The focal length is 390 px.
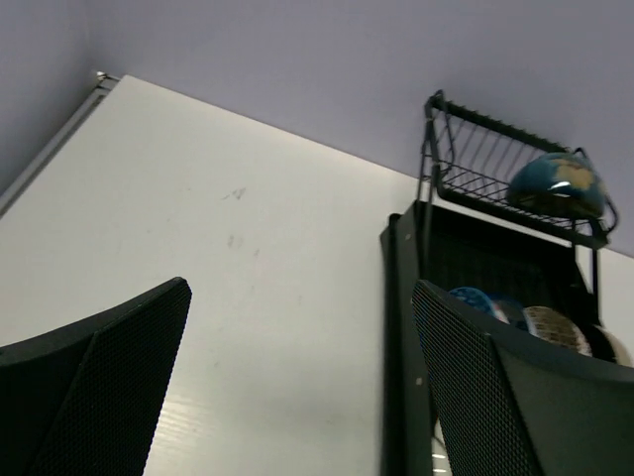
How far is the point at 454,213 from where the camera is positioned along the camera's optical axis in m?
0.556

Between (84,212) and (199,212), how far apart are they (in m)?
0.142

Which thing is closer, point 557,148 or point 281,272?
point 281,272

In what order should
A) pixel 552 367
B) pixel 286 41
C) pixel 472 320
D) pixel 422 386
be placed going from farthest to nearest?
1. pixel 286 41
2. pixel 422 386
3. pixel 472 320
4. pixel 552 367

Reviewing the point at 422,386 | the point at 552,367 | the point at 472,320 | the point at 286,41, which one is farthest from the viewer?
the point at 286,41

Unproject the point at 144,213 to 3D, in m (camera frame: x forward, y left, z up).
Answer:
(0.515, 0.229, 0.036)

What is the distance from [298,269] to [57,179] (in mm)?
339

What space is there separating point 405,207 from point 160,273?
0.411 m

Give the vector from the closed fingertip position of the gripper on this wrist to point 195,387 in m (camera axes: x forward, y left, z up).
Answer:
(0.268, 0.124, -0.141)

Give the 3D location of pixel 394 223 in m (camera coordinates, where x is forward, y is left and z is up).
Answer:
(0.579, -0.118, 0.025)

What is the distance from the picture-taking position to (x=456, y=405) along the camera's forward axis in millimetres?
103

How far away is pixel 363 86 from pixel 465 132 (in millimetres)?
184

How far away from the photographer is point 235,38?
57.5cm

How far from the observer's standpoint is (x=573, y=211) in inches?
19.75

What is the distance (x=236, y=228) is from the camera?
54.6cm

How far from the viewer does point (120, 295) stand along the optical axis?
1.469 feet

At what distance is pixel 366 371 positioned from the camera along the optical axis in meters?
0.486

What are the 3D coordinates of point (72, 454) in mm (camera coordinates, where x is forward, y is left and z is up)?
(80, 51, -45)

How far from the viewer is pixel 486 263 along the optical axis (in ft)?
2.000

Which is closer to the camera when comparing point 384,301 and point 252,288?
point 252,288

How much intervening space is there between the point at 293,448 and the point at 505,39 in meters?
0.581

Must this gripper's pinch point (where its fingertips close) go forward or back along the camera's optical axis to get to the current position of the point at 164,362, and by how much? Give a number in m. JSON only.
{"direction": "back", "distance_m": 0.024}

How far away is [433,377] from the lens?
0.404 feet

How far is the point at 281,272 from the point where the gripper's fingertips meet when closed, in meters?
0.382

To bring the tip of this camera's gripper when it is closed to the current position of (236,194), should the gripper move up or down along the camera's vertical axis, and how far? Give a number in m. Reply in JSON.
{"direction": "up", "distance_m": 0.086}

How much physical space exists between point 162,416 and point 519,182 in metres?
0.521

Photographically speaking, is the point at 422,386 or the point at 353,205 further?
the point at 353,205
